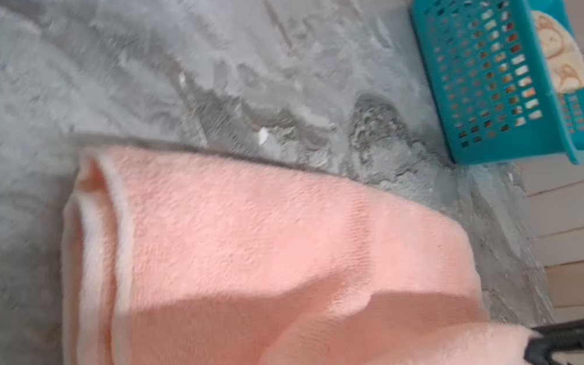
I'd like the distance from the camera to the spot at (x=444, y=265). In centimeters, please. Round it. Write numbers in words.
thirty-five centimetres

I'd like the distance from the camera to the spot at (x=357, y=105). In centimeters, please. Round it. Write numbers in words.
thirty-six centimetres

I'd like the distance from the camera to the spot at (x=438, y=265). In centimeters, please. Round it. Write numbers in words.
thirty-five centimetres

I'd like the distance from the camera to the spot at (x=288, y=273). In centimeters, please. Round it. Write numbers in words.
twenty-one centimetres

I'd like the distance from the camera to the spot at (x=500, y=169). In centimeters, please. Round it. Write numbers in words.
sixty-five centimetres

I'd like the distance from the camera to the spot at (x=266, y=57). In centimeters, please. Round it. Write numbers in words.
twenty-eight centimetres

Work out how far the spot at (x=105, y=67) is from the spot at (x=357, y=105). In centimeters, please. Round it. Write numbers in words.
twenty-three centimetres

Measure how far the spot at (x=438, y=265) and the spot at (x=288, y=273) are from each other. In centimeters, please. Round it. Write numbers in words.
eighteen centimetres

